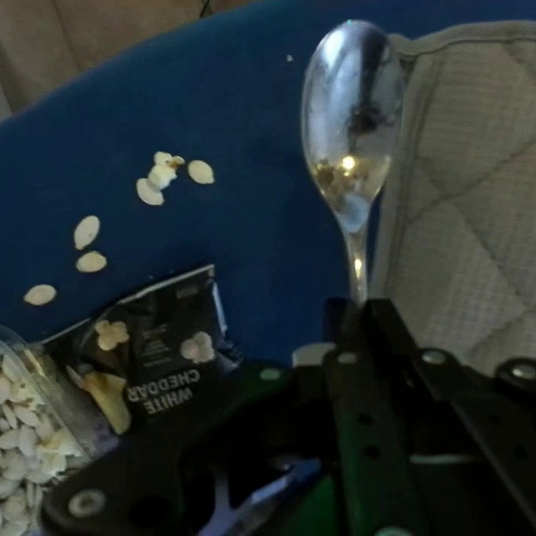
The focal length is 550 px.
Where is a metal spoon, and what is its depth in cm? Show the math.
Position in the image: (353, 72)
Edge pixels: (305, 158), (389, 166)
Size in pixels = √((389 − 305)² + (166 − 158)²) = 84 px
True size ≈ 2.7 cm
Depth = focal length × true size / size in pixels = 550 × 2.7 / 84 = 17.7 cm
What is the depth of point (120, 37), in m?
1.21
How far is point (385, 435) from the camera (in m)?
0.09
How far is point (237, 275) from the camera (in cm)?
35.5
